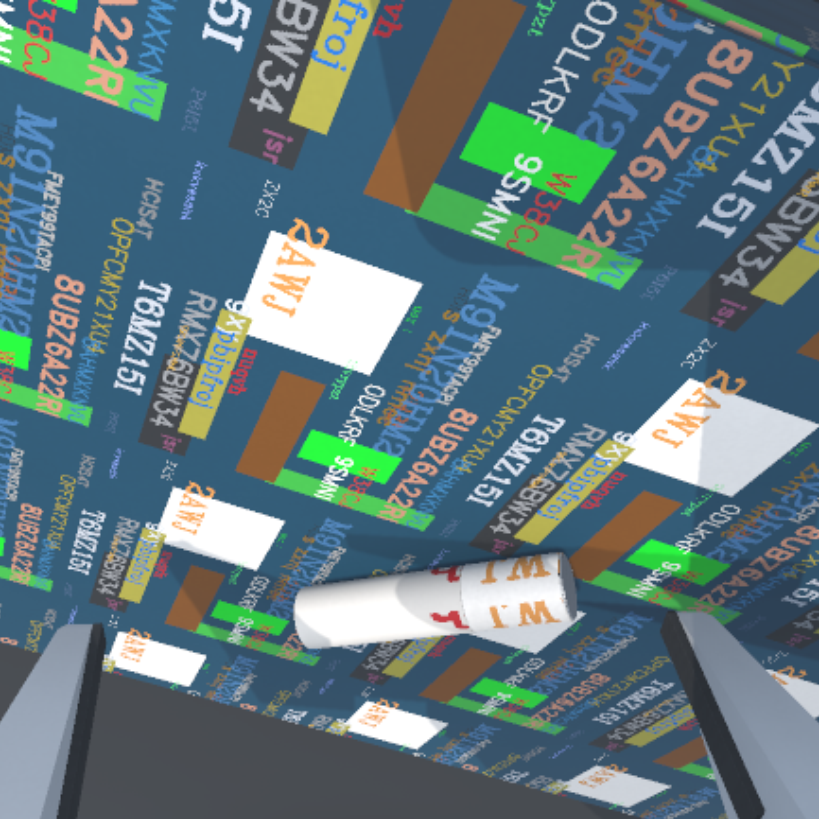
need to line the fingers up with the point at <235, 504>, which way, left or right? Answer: Left
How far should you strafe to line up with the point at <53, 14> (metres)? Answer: 0.035 metres to the left
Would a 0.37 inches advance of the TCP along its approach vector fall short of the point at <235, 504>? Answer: Yes
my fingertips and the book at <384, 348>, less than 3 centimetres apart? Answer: No
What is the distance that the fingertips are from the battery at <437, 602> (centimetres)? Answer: 1.6 centimetres
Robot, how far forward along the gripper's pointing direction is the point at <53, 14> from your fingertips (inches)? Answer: 0.3 inches
